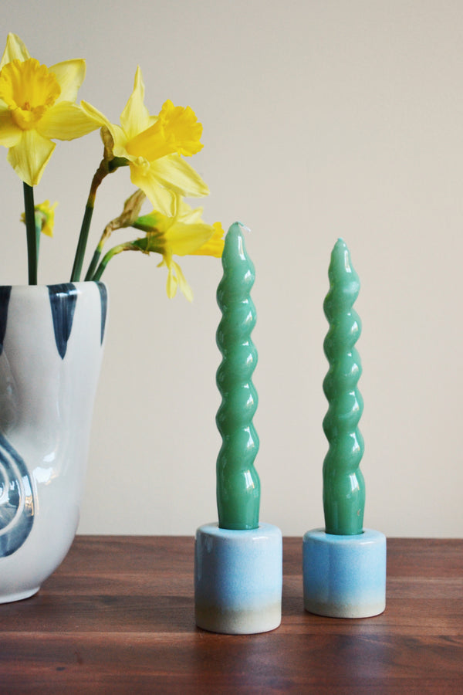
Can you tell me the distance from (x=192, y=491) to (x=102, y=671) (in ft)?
2.20

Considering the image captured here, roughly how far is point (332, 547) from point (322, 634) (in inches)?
2.4

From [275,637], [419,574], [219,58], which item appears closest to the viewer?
[275,637]

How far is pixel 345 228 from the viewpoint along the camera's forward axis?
3.52ft

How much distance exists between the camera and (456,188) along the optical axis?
1.08 meters

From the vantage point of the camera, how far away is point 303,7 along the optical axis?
3.50ft

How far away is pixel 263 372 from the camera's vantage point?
107 centimetres

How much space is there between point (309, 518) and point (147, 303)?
43 centimetres

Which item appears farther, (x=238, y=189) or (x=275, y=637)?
(x=238, y=189)

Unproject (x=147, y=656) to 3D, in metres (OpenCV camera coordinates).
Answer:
(-0.05, 0.20, 0.43)

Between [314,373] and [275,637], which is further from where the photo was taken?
[314,373]

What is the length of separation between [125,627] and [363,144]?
0.83m

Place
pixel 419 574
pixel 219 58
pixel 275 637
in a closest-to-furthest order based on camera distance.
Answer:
pixel 275 637 → pixel 419 574 → pixel 219 58

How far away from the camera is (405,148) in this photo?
1.07m

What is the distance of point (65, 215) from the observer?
108 cm

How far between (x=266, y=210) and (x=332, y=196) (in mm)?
108

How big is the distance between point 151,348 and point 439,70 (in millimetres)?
635

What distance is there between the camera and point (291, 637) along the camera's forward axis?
47 centimetres

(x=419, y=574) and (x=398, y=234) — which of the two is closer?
(x=419, y=574)

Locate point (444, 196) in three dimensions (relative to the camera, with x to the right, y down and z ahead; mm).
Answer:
(340, -240, 1074)

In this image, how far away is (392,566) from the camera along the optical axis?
2.25 ft

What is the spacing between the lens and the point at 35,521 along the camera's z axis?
520 mm

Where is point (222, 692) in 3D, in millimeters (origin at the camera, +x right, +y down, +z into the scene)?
(-5, 194, 380)
